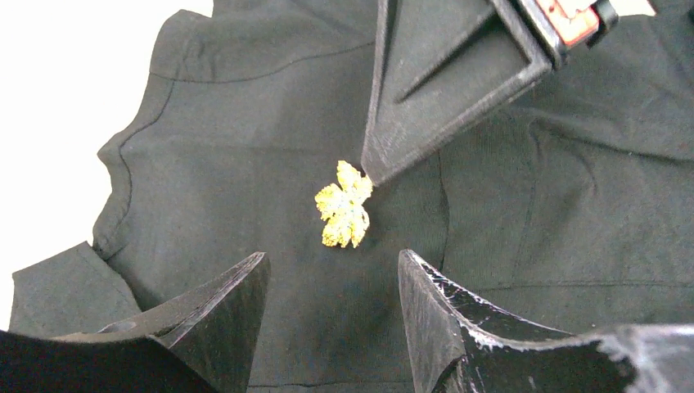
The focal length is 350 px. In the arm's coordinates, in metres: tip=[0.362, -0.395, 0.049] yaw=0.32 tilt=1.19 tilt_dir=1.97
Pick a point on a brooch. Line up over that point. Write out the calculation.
Brooch: at (344, 205)
Going straight down, the gripper lands at: (344, 268)
Offset right in the picture ≈ 0.001 m
Offset up in the picture ≈ 0.030 m
Picture right, in the arm's axes = (cos(yaw), sin(yaw)) = (cos(0.32), sin(0.32)) = (0.949, 0.315)
Picture up, in the arm's axes = (-sin(yaw), cos(yaw)) = (-0.315, 0.949)
Move = offset right × picture right + offset up × picture up = 0.001 × (0.949, 0.315) + 0.030 × (-0.315, 0.949) = (-0.009, 0.029) m
Target = tip + move = (0.362, -0.395) + (-0.009, 0.029) = (0.353, -0.366) m
Length of the move = √((-0.009)² + 0.029²) = 0.030 m
Lined up before the move (within 0.02 m)? 0.030 ≥ 0.02, so no
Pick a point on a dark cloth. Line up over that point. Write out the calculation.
Dark cloth: at (205, 180)
Going straight down, the gripper lands at: (344, 268)
Offset right in the picture ≈ -0.078 m
Offset up in the picture ≈ 0.049 m
Picture right, in the arm's axes = (cos(yaw), sin(yaw)) = (cos(0.32), sin(0.32)) = (0.949, 0.315)
Picture up, in the arm's axes = (-sin(yaw), cos(yaw)) = (-0.315, 0.949)
Move = offset right × picture right + offset up × picture up = -0.078 × (0.949, 0.315) + 0.049 × (-0.315, 0.949) = (-0.089, 0.022) m
Target = tip + move = (0.362, -0.395) + (-0.089, 0.022) = (0.273, -0.373) m
Length of the move = √((-0.089)² + 0.022²) = 0.092 m
Lined up before the move (within 0.02 m)? 0.092 ≥ 0.02, so no
